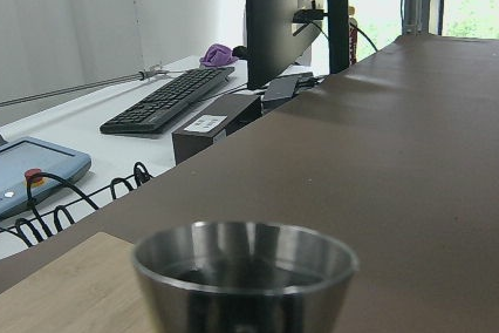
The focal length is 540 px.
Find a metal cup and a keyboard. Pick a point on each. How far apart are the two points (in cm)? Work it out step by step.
Metal cup: at (243, 296), depth ≈ 9.3 cm
Keyboard: at (172, 99), depth ≈ 126.7 cm
Gap in the image plane ≈ 15.6 cm
Depth gap = 126.7 - 9.3 = 117.4 cm
Straight-line distance = √(gap in the image plane² + depth gap²) = √(15.6² + 117.4²) = 118.4 cm
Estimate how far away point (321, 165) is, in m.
0.693
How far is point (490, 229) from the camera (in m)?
0.526
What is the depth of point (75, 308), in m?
0.452
